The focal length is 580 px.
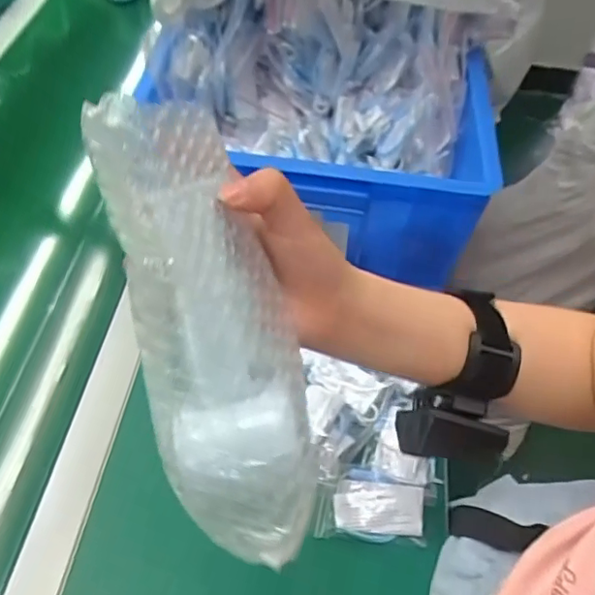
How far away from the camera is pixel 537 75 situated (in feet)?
6.99

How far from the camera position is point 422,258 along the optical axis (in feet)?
2.07

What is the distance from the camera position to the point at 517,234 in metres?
0.99

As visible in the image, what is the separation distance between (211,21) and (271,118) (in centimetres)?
11.2

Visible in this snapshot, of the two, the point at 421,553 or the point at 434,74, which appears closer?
the point at 421,553

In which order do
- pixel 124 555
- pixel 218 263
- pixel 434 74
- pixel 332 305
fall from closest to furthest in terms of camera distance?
pixel 218 263
pixel 332 305
pixel 124 555
pixel 434 74

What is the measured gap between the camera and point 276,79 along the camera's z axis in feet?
2.08

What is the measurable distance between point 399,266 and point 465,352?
0.32m

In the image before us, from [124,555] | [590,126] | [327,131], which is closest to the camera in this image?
[124,555]

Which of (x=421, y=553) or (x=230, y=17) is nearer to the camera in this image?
(x=421, y=553)

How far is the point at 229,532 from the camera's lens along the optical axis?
26.0cm

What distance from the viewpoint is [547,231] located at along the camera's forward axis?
96.7 centimetres

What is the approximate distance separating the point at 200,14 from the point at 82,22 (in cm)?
58.8

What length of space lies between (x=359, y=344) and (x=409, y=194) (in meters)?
0.24

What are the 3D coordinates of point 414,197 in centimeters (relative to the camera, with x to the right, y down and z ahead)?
(10.6, -9.1, 52.2)

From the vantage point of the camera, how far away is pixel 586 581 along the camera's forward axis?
0.905 feet

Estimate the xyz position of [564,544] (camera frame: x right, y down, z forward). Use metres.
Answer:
(0.143, 0.132, 0.308)

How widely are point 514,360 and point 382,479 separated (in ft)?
0.67

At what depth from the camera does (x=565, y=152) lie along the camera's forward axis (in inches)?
33.58

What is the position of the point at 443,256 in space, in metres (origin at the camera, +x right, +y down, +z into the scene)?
(0.157, -0.044, 0.621)

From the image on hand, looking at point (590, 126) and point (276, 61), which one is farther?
point (590, 126)

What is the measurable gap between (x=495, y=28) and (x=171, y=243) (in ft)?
1.77

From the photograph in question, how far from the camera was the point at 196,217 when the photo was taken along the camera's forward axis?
22.1 cm
